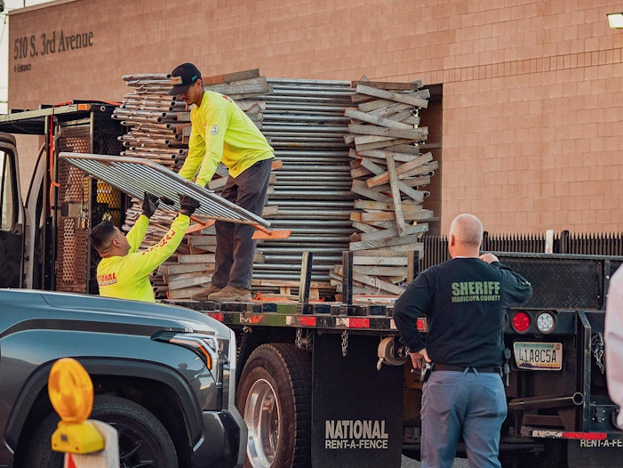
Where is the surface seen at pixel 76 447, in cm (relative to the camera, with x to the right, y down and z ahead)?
(-85, 77, 471)

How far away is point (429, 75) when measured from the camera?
82.7 feet

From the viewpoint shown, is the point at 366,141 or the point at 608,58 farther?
the point at 608,58

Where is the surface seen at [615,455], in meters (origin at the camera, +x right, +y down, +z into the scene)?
(1.92, 1.40, 8.19)

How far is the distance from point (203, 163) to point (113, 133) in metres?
3.59

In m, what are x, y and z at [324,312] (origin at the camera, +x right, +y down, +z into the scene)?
(0.09, 0.55, 9.07)

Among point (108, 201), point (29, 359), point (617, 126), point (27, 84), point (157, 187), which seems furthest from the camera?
point (27, 84)

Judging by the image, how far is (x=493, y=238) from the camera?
76.8 ft

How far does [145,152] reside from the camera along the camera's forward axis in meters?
12.9

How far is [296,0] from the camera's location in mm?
27969

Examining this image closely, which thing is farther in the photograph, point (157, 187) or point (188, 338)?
point (157, 187)

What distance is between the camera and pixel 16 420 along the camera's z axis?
6.91 metres

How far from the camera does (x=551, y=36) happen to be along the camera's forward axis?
23093mm

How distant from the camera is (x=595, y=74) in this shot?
2256 cm

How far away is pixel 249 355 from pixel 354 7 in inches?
686

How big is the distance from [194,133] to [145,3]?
74.0 ft

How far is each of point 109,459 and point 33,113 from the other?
9575 millimetres

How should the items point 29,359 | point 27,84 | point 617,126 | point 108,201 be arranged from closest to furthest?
point 29,359 < point 108,201 < point 617,126 < point 27,84

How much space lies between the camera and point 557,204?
2293 cm

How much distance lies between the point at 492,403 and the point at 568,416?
94 cm

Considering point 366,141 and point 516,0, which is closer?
point 366,141

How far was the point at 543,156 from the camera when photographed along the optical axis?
23170 mm

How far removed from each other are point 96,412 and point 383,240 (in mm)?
7133
